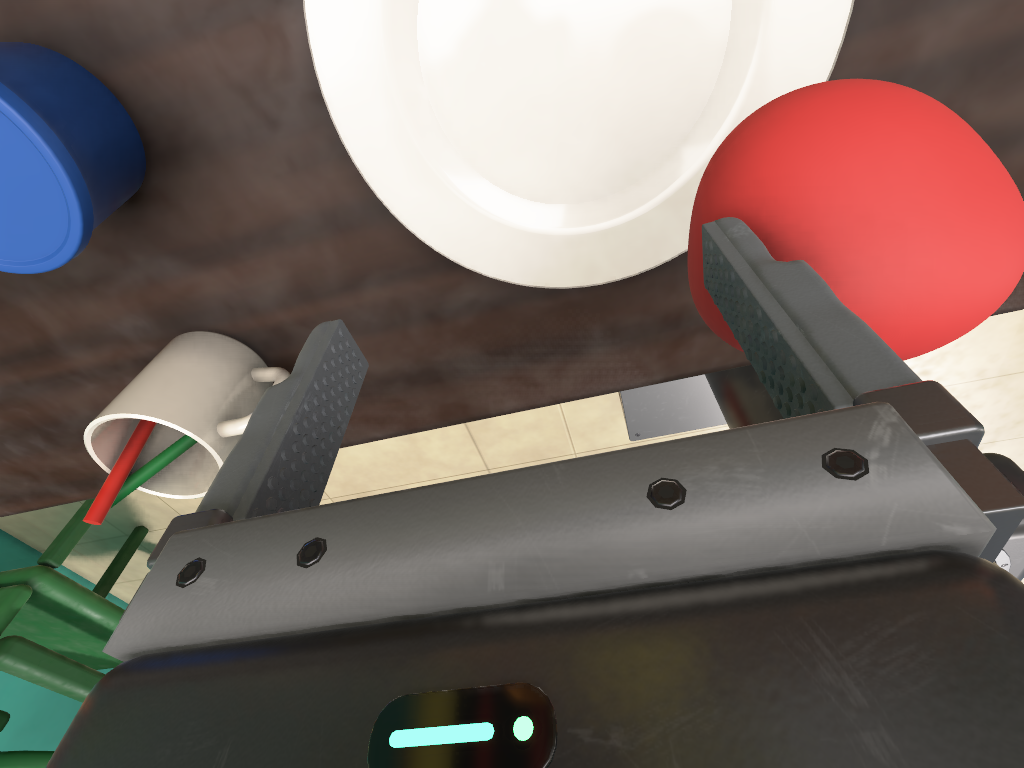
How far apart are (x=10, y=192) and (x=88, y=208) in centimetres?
3.1

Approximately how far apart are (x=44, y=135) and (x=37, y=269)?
76 mm

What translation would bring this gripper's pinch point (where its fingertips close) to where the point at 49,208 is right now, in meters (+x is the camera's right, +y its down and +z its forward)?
(-0.226, -0.059, 0.085)

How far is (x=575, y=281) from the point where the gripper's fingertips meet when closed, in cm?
18.1

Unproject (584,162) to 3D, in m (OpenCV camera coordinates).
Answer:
(0.043, -0.130, 0.287)

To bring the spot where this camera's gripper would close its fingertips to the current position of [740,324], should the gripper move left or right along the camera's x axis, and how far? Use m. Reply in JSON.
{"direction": "right", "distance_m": 0.053}

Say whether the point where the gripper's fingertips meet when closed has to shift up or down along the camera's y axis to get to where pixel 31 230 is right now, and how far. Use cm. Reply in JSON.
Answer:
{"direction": "up", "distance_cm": 5.1}

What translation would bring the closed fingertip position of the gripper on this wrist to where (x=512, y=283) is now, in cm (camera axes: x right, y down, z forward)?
(-0.1, -4.1, 17.1)

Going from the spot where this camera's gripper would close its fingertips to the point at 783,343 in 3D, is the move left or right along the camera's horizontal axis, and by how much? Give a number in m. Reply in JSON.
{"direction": "right", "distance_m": 0.051}

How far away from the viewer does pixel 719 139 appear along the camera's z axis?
270 millimetres

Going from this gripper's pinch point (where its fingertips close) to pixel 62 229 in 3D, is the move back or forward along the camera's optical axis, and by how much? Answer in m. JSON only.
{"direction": "forward", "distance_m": 0.092}

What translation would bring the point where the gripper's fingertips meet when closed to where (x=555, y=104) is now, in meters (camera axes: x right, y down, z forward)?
(0.022, -0.127, 0.115)

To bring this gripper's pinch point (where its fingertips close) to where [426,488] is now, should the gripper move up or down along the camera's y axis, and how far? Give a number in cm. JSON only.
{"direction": "down", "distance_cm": 4.1}

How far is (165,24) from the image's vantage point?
0.820 ft

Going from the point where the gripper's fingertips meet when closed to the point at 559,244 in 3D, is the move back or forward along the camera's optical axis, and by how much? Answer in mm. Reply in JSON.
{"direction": "forward", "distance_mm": 157}

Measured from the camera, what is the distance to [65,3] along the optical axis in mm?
245

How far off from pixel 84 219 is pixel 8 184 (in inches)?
1.23

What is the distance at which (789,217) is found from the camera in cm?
13.1

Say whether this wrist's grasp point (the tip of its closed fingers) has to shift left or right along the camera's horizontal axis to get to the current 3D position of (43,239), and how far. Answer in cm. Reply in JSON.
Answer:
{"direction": "left", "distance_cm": 23.9}

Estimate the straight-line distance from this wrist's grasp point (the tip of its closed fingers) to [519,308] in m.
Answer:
0.21
